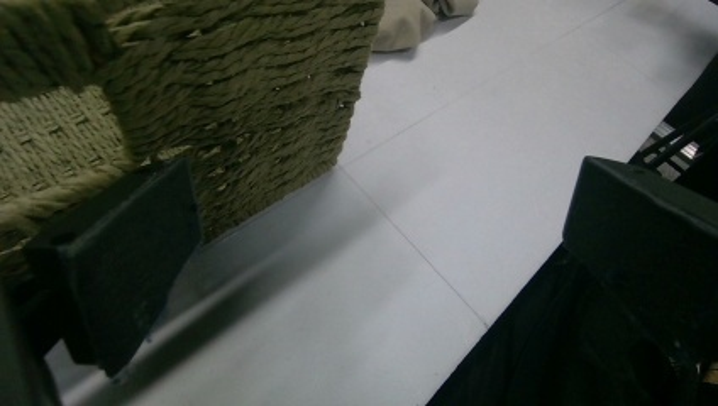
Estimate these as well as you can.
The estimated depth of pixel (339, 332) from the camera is 15 cm.
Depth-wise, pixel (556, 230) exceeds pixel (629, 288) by 14 cm.
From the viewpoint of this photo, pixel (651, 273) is 7 cm away.
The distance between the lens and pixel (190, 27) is 8 cm.
